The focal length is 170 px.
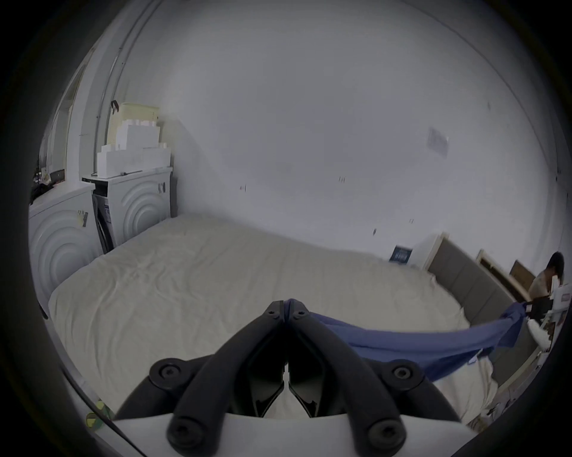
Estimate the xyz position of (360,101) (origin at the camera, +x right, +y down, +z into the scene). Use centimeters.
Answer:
(47.2, -81.9, 81.2)

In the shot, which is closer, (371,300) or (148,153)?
(371,300)

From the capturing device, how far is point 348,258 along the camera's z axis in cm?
103.0

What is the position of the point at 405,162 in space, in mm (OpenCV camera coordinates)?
(795, -448, 897)

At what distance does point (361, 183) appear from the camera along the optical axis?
1006mm

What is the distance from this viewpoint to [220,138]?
1039 millimetres

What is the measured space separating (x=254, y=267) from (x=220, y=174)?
757 mm

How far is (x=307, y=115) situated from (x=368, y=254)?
1.050 m

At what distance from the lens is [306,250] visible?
1034mm

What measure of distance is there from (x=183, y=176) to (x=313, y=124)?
106.9cm

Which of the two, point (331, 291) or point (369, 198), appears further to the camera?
point (369, 198)

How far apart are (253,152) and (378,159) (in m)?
0.832

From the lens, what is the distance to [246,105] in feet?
3.051

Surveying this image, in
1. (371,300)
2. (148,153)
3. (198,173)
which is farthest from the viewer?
(198,173)

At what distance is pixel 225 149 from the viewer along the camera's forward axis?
3.489 ft

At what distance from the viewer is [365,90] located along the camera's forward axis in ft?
2.532

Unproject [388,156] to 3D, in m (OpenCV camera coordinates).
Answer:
(0.669, -0.475, 0.909)

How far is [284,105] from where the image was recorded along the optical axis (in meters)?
0.902

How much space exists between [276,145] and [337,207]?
0.572 meters

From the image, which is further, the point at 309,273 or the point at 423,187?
the point at 423,187

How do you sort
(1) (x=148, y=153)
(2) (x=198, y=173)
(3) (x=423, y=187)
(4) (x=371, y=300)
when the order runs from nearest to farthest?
(4) (x=371, y=300)
(1) (x=148, y=153)
(3) (x=423, y=187)
(2) (x=198, y=173)

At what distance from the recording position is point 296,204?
1.126 meters

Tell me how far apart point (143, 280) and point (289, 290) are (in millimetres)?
611
